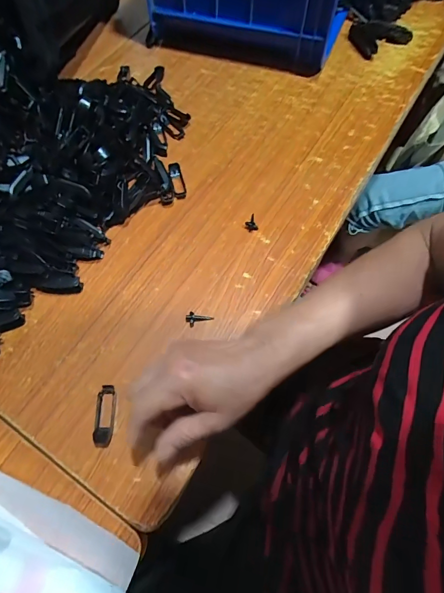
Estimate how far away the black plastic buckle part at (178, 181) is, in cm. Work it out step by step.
Edges: (172, 163), (181, 199)
Actual size ≈ 5.1 cm
Size in pixels = √((181 − 172)² + (199 − 163)²) = 37 px
Focal length ≈ 340 px
Depth = focal length × actual size ÷ size in pixels = 340 × 5.1 ÷ 37 = 46.9 cm
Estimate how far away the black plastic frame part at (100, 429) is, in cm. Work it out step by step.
Edges: (109, 384), (101, 448)
Actual size ≈ 6.4 cm
Size in pixels = √((109 − 101)² + (448 − 384)²) = 64 px
Depth = focal length × actual size ÷ size in pixels = 340 × 6.4 ÷ 64 = 34.0 cm
